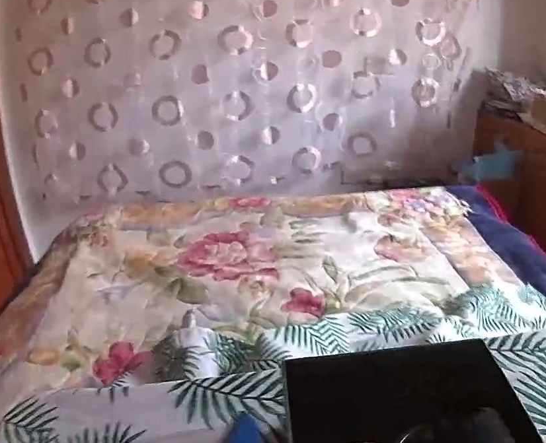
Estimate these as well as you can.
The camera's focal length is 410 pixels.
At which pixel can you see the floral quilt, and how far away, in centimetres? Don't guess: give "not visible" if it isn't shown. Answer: (248, 261), 101.5cm
